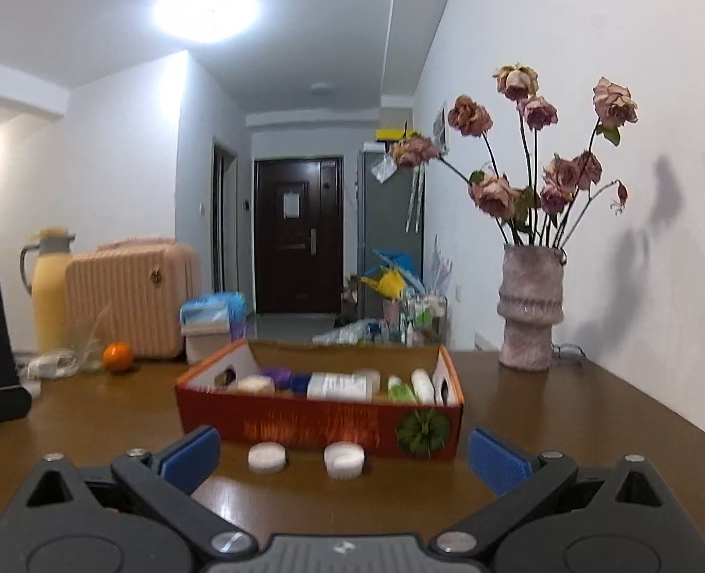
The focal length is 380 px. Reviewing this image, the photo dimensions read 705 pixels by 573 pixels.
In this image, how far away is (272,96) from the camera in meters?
4.007

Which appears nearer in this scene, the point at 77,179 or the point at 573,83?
the point at 573,83

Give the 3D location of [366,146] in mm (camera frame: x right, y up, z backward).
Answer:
(121, 1221, -3175)

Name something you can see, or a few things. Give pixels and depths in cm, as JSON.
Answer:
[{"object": "orange cardboard box", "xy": [313, 427], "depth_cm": 38.3}]

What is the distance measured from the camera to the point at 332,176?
4896 millimetres

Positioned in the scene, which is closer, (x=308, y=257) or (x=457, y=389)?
(x=457, y=389)

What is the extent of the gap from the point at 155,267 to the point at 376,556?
742 mm

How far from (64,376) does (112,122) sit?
3072 mm

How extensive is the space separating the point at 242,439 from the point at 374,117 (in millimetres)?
4811

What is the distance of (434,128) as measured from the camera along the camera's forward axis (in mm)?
2502

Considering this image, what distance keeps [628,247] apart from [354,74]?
355.8cm

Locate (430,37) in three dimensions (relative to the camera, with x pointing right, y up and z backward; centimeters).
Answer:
(57.7, 188.3, -238.4)

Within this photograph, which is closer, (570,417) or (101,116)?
(570,417)

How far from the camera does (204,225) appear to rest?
3.430 m

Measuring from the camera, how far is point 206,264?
3529 millimetres

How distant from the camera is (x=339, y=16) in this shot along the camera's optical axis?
7.745 feet

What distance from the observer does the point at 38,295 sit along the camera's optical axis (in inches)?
26.33

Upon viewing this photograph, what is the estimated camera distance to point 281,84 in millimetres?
3692
